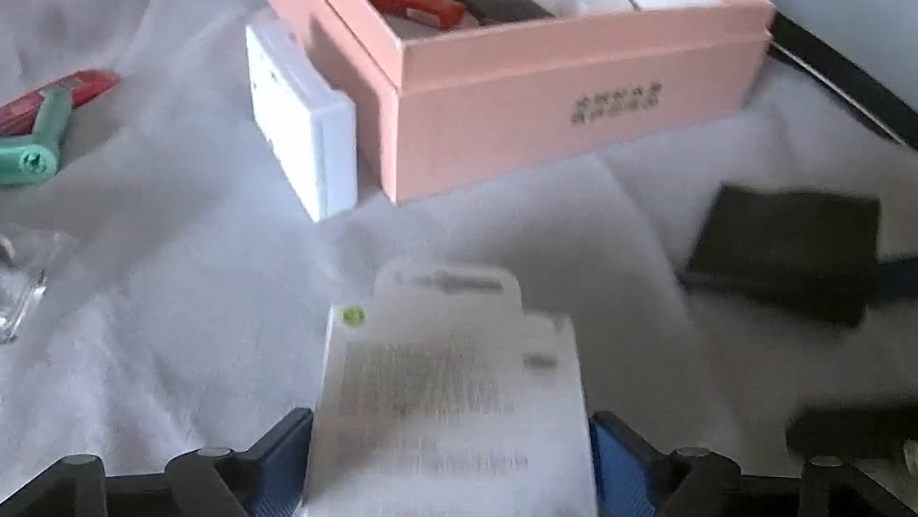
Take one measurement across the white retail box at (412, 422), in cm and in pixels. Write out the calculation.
Physical size: about 6.0 cm
Endpoints: (314, 421), (588, 424)
Apparent size = sqrt((588 - 314)^2 + (424 - 421)^2) = 274 px
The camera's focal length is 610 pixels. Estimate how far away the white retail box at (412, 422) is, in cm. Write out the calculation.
Depth = focal length * physical size / apparent size = 610 * 6.0 / 274 = 13.4 cm
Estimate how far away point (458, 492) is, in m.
0.12
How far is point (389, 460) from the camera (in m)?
0.12
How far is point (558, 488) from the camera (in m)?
0.12
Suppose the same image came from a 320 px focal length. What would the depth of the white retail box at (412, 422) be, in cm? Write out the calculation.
Depth = focal length * physical size / apparent size = 320 * 6.0 / 274 = 7.0 cm
